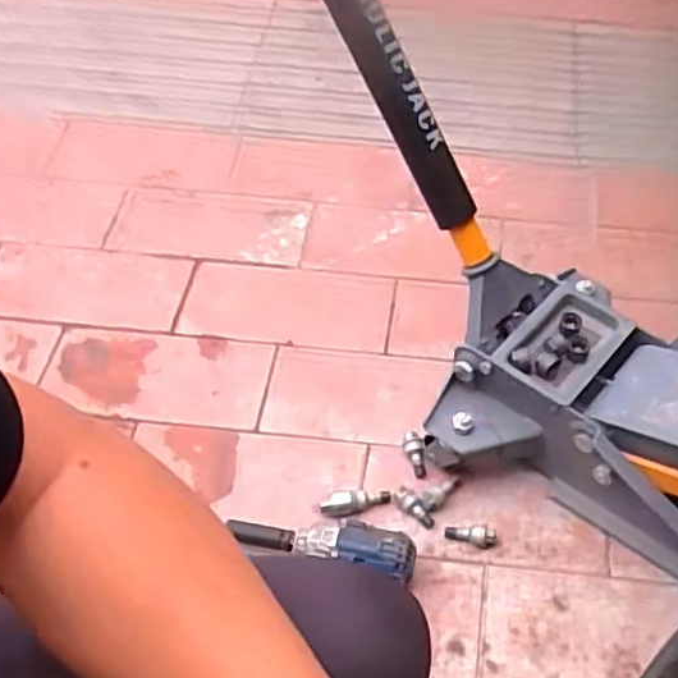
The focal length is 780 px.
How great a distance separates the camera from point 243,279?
1.20m

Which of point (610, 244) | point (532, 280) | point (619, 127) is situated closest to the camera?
point (532, 280)

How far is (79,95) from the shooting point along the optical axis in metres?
1.57

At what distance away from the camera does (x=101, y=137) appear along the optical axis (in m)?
1.40

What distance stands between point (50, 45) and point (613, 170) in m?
1.05

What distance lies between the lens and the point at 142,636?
0.973ft

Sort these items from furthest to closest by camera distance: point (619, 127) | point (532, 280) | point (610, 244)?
point (619, 127)
point (610, 244)
point (532, 280)

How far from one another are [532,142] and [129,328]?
74.5 cm

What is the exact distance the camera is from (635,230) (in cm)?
120.3

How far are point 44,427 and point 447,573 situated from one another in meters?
0.63

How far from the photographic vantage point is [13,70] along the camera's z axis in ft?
5.15

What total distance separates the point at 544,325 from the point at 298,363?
352 mm

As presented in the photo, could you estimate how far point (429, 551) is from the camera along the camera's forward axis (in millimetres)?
877

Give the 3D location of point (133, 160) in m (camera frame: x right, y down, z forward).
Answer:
(-0.324, -0.278, 1.347)

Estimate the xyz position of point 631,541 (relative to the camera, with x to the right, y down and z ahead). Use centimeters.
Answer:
(34.3, 23.6, 86.1)

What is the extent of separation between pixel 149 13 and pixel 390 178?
580mm

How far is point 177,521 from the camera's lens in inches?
12.92

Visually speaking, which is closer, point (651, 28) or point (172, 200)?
point (172, 200)

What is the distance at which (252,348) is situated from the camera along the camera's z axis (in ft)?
3.59

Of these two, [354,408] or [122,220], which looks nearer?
[354,408]

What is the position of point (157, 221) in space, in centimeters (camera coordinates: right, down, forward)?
(-27.0, -17.1, 125.7)

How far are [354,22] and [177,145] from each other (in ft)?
2.16
